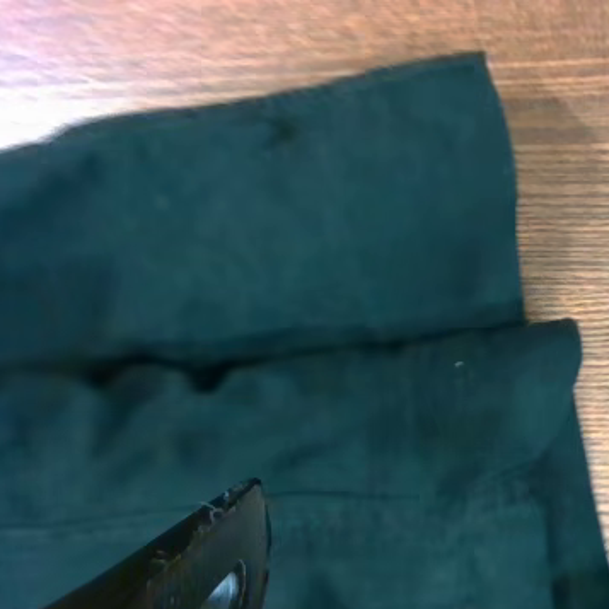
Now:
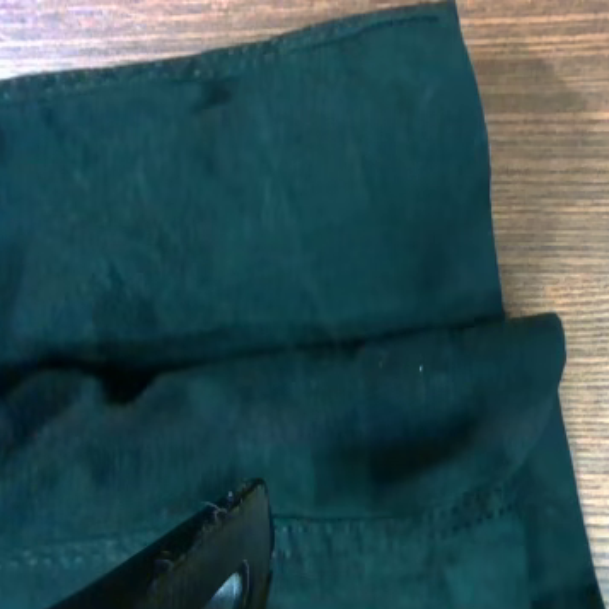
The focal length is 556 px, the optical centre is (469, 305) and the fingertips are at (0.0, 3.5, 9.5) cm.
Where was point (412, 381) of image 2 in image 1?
[449, 377]
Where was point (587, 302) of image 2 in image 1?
[598, 311]
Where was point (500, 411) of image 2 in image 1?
[523, 406]
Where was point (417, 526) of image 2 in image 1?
[451, 507]
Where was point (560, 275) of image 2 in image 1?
[574, 286]
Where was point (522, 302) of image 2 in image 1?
[541, 311]
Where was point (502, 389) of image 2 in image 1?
[525, 387]
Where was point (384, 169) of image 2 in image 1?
[426, 196]
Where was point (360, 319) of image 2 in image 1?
[404, 323]
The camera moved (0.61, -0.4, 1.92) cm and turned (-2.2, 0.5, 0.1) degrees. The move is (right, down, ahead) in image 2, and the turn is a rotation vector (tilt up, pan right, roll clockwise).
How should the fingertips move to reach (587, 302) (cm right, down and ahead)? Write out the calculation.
Same point in image 1: (598, 311)
Lens distortion: small
Corrected for the turn = (598, 311) rotated by (2.2, -0.5, -0.1) degrees = (593, 289)
Shift in y = 289 - 302 = -13 px
Pixels from centre = 289 - 305 = -16 px
Depth = (focal length · move down - pixels from centre · move ahead) / shift = (556 · (-0.4) - (-16) · 1.92) / (-13) = (-222.4 - (-30.72)) / (-13) = -191.68 / (-13) = 14.7 cm
Right of the camera = (x - centre x) · depth / focal length = (587 - 469) · 14.7 / 556 = 3.1 cm
Down from the camera = (y - centre y) · depth / focal length = (302 - 305) · 14.7 / 556 = -0.1 cm
Offset = (right, down, depth) - fingertips = (3.1, -0.1, 14.7) - (0.0, 3.5, 9.5) = (3.1, -3.6, 5.2) cm
Between the fingers? no
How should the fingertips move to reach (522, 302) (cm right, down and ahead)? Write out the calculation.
Same point in image 1: (541, 311)
Lens distortion: small
Corrected for the turn = (541, 311) rotated by (2.2, -0.5, -0.1) degrees = (536, 290)
Shift in x = 536 - 522 = 14 px
Pixels from centre = 536 - 469 = 67 px
Depth = (focal length · move right - pixels from centre · move ahead) / shift = (556 · 0.61 - 67 · 1.92) / 14 = (339.16 - 128.64) / 14 = 210.52 / 14 = 15.0 cm
Right of the camera = (x - centre x) · depth / focal length = (522 - 469) · 15.0 / 556 = 1.4 cm
Down from the camera = (y - centre y) · depth / focal length = (302 - 305) · 15.0 / 556 = -0.1 cm
Offset = (right, down, depth) - fingertips = (1.4, -0.1, 15.0) - (0.0, 3.5, 9.5) = (1.4, -3.6, 5.5) cm
Between the fingers? no
